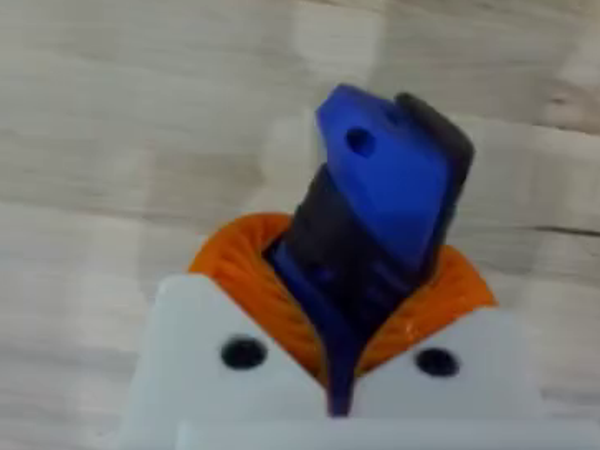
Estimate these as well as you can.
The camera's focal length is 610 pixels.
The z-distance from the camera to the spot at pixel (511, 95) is 32cm.
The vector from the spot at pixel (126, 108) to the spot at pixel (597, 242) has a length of 28cm.
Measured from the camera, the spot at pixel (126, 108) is 33cm away.
